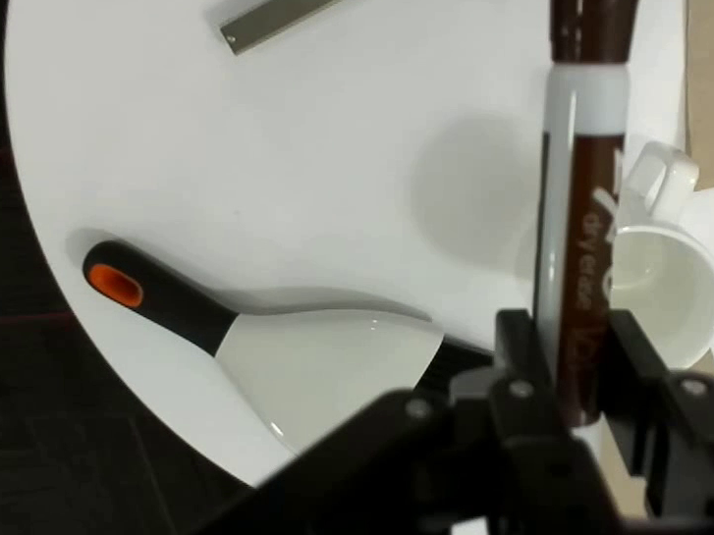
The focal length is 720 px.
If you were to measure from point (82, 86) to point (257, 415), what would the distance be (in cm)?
22.9

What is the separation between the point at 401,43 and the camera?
0.401 m

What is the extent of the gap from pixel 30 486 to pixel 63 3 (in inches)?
56.99

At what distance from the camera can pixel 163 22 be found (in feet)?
1.367

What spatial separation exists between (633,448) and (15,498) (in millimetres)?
1765

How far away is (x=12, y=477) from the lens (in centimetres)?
161.5

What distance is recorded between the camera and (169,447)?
4.995ft

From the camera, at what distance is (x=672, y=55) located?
38.3 cm

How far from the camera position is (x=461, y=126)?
41.6 cm

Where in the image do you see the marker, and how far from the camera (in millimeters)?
[584, 198], 138 millimeters

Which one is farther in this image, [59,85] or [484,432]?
[59,85]

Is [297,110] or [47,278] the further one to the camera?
[47,278]

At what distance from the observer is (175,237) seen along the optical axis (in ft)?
1.555

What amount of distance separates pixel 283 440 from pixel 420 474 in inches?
15.51

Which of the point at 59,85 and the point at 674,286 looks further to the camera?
the point at 59,85

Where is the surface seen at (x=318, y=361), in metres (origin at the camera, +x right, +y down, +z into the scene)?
(-0.024, 0.060, 0.464)

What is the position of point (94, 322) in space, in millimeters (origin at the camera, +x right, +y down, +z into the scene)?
(-177, 38, 512)

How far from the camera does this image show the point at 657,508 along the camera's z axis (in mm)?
121
